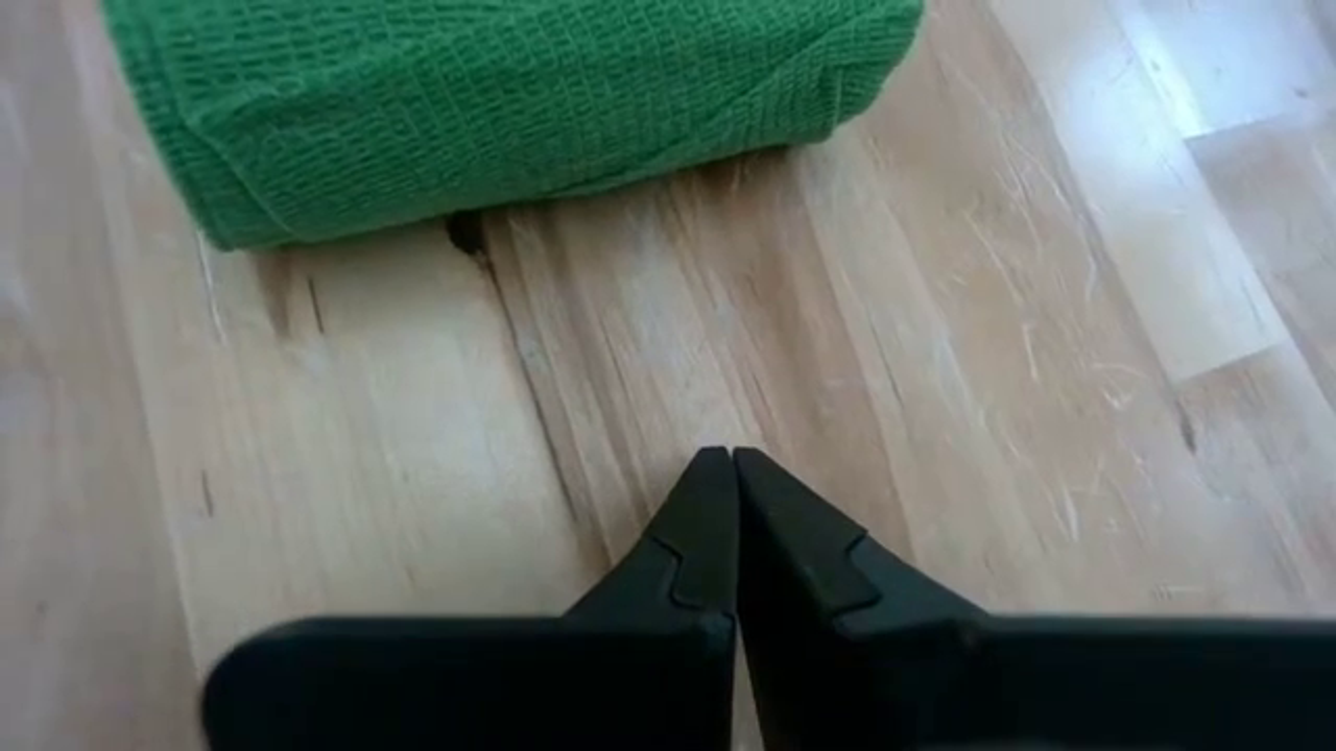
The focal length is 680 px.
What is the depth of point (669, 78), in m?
0.095
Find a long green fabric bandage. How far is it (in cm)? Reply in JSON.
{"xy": [355, 115], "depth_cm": 8.2}
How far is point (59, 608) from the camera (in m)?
0.088
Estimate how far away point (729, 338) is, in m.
0.121
